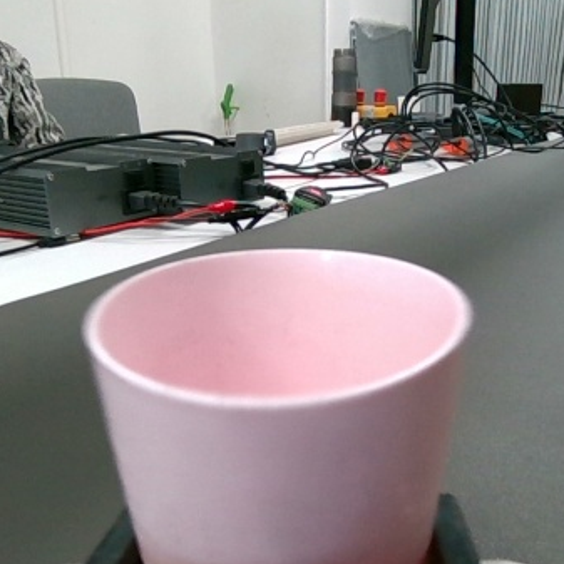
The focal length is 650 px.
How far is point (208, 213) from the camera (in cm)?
58.6
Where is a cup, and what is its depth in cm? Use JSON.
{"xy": [276, 385], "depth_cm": 15.5}
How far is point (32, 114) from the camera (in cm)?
150.5
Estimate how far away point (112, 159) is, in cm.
59.4
